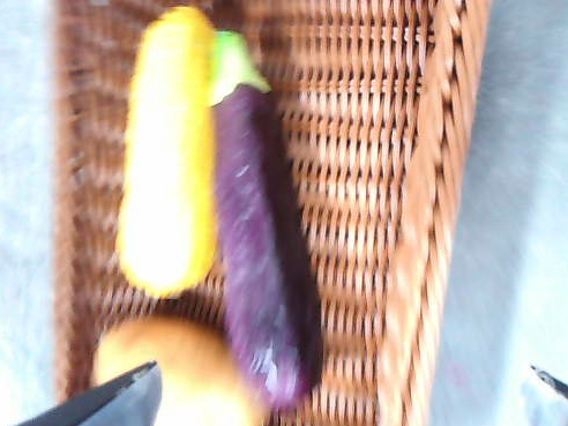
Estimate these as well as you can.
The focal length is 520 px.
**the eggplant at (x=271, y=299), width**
roughly 0.035 m

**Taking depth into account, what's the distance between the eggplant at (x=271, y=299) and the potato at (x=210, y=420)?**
roughly 0.067 m

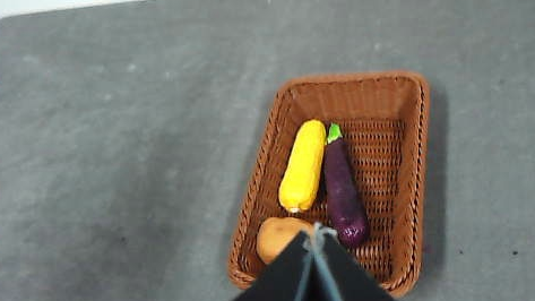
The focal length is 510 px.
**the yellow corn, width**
roughly 0.038 m

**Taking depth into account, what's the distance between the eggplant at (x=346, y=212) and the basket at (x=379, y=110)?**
roughly 0.172 m

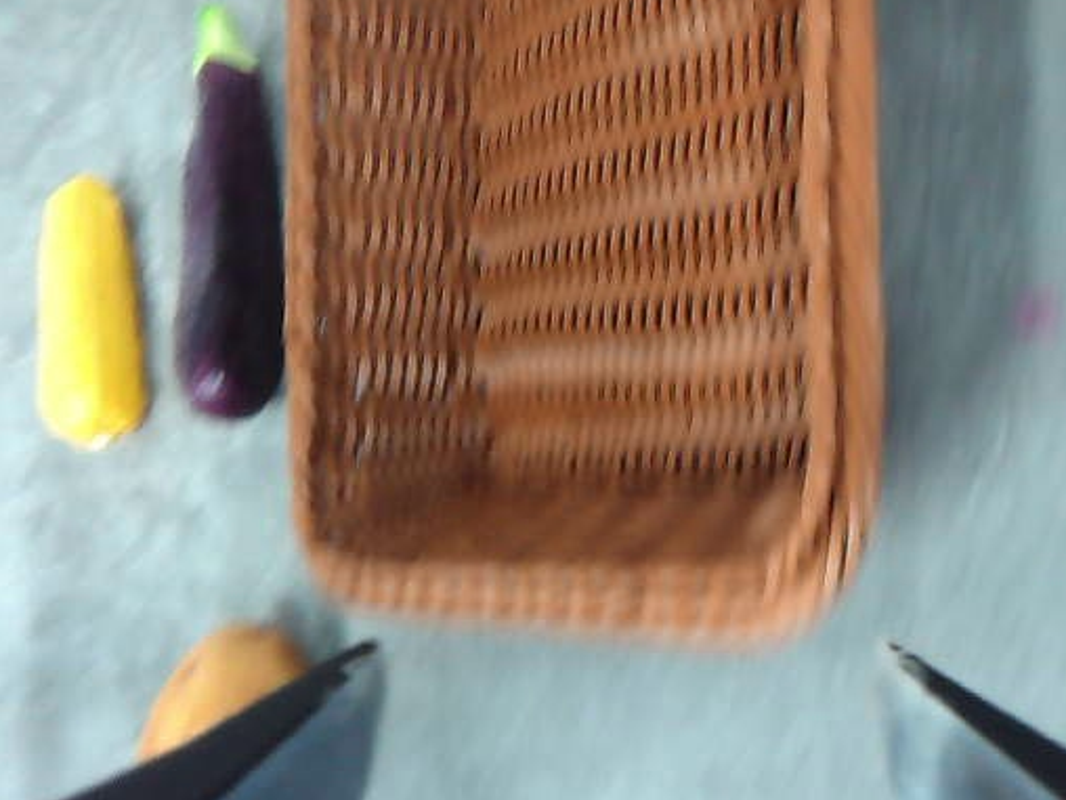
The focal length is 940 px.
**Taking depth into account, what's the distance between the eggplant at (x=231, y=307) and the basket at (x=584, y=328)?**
roughly 0.171 m

